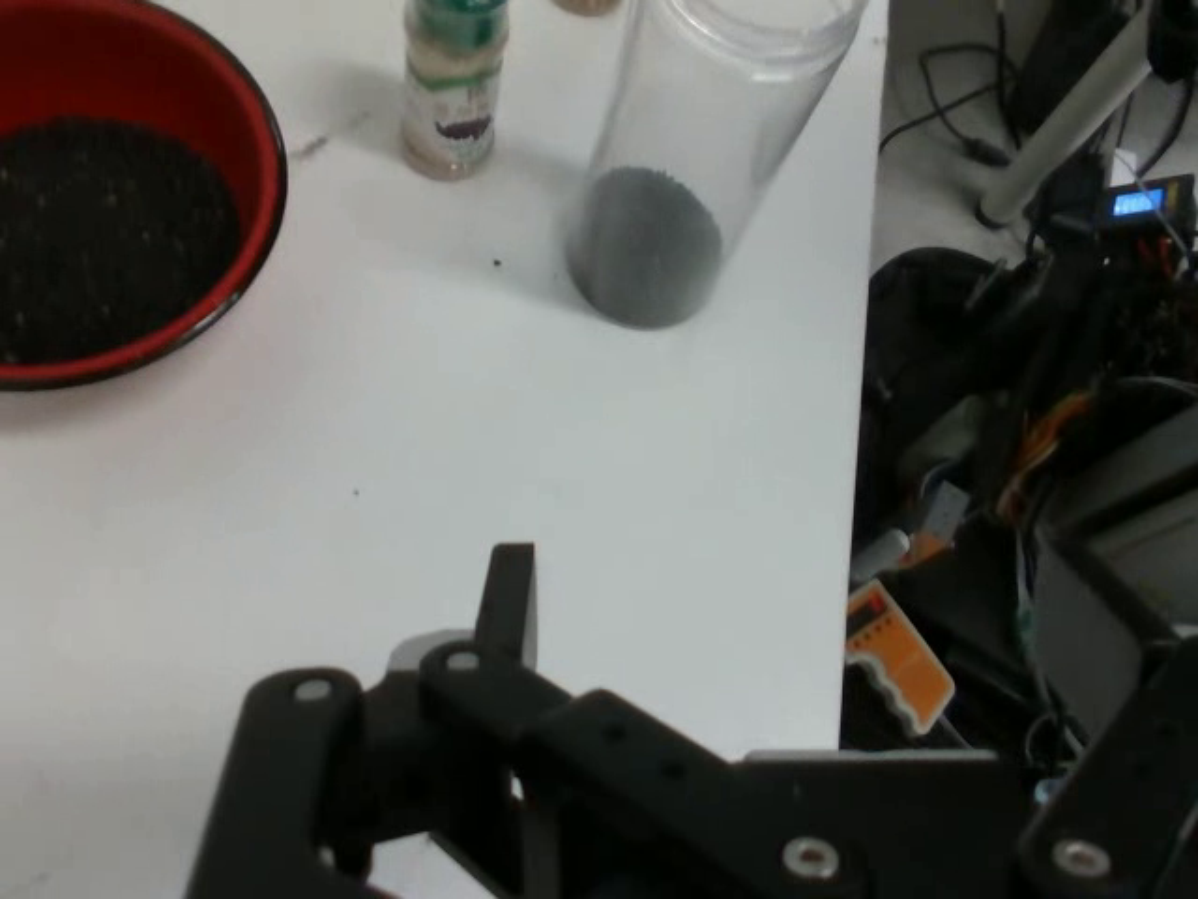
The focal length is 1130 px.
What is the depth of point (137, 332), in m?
0.387
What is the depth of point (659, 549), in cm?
43.2
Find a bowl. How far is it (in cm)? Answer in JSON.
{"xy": [113, 206], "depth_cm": 40.4}
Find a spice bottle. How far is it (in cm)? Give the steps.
Position in the image: (450, 92)
Opposite edges: (403, 88), (499, 90)
Size in pixels = sqrt((499 - 403)^2 + (90 - 88)^2) = 96 px
Actual size ≈ 3.6 cm
Depth = focal length * actual size / size in pixels = 1130 * 3.6 / 96 = 42.4 cm
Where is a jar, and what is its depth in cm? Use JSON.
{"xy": [682, 169], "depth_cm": 35.8}
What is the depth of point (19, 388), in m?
0.353
